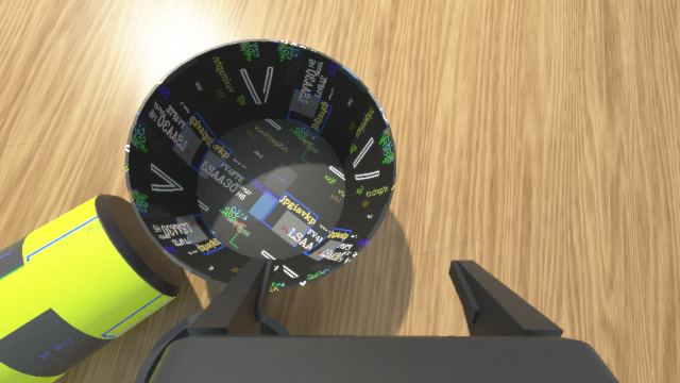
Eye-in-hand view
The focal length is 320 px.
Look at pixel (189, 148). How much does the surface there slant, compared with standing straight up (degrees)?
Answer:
16
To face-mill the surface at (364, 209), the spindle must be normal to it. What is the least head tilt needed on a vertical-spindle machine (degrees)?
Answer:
77
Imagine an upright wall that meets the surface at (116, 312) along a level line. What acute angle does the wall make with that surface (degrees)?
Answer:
38
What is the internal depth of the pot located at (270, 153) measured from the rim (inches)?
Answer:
3
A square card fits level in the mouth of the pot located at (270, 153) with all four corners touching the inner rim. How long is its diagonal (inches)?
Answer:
6
